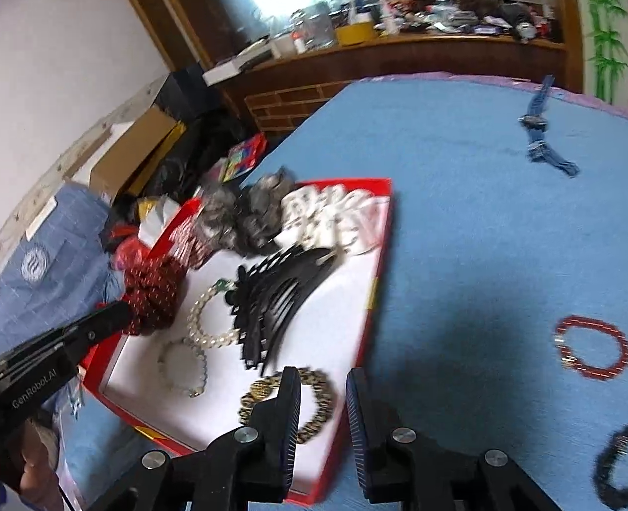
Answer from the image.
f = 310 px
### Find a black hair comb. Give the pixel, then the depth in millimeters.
(277, 288), 216 millimetres

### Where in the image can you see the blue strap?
(536, 132)

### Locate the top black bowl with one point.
The camera can't see the top black bowl from here.

